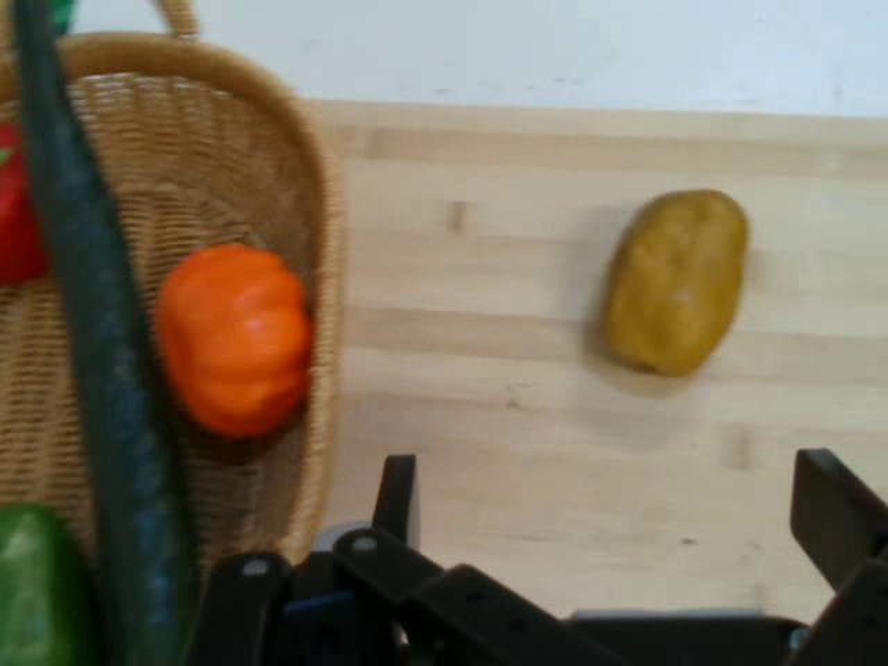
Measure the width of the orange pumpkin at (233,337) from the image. ~2.7 in.
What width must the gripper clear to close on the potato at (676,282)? ~2.3 in.
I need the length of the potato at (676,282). ~3.4 in.
